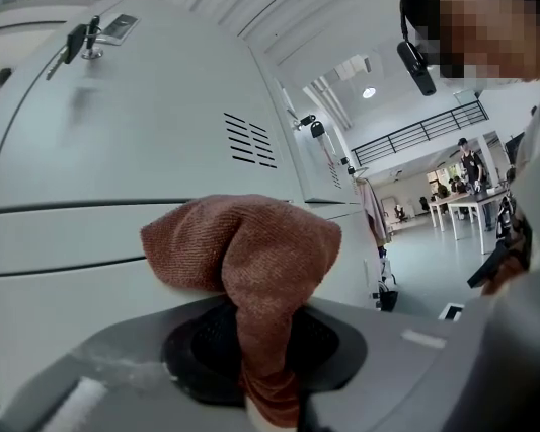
est. distance the locker door at (128, 133) to the cloth at (253, 249) (centimeters): 10
camera proximity the cloth at (253, 249) vs the surface at (223, 97): cloth at (253, 249)
camera depth of the locker door at (128, 133) (centimeters): 6
more distant: the surface at (288, 99) or the surface at (162, 85): surface at (288, 99)
depth reading for the surface at (153, 177) (centimeters): 7
proximity winner the surface at (275, 243) vs the surface at (182, 100): surface at (275, 243)
